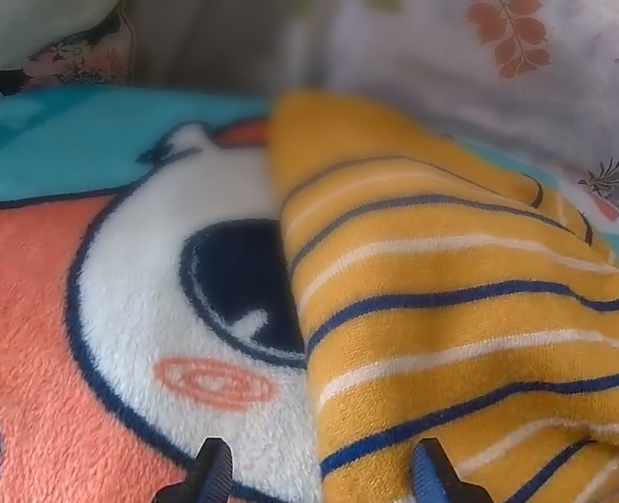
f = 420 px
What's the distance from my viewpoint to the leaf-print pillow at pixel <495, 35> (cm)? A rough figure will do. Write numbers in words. Twenty-eight centimetres
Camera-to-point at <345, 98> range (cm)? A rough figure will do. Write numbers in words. Twenty-nine centimetres
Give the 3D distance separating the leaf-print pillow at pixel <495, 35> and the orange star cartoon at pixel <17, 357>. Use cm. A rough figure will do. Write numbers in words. Thirty-six centimetres
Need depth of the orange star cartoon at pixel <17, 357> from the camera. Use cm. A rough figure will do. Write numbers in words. Fourteen centimetres
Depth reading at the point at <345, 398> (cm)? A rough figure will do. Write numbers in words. Twelve centimetres
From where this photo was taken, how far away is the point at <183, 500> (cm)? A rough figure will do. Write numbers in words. Eight centimetres
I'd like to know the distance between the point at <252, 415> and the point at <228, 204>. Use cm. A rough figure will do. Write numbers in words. Twelve centimetres
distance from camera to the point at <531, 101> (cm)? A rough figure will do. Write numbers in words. Thirty-two centimetres
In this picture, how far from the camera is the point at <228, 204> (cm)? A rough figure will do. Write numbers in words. Twenty-three centimetres
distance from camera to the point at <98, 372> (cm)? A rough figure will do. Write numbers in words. Fifteen centimetres
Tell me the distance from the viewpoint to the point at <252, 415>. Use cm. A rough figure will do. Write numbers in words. Fifteen centimetres
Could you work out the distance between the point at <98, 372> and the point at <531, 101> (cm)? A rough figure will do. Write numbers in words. Thirty-seven centimetres
